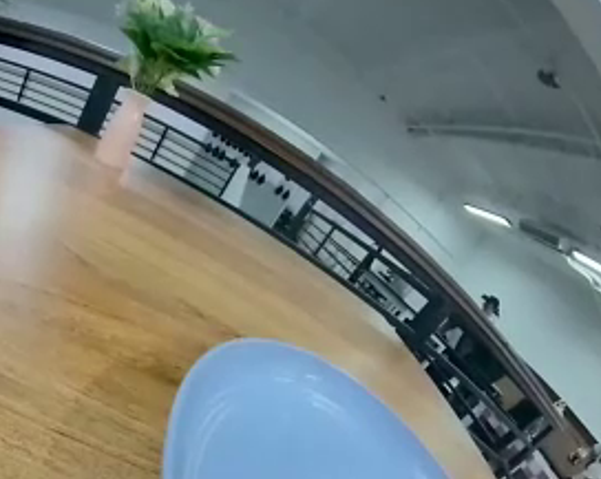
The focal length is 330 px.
Query: Could you estimate how far the pale-blue round plate at (317, 435) is from the camera (meters)?
Result: Approx. 0.174 m.
Query: Depth-wise, the point at (476, 312) or the point at (299, 102): which comes first?
Result: The point at (476, 312).
Query: does the point at (416, 336) sit closer to the lens than the point at (416, 394) does
True or false?
Result: False.
Query: Say which is more distant from the camera: the point at (199, 274) or the point at (56, 330).
Result: The point at (199, 274).
Query: Camera distance of the point at (228, 380) (meters)?
Result: Approx. 0.156 m.
Query: Could you work out the distance between the point at (56, 330) and the pale-blue round plate at (317, 435) (meters)?
Result: Approx. 0.156 m.
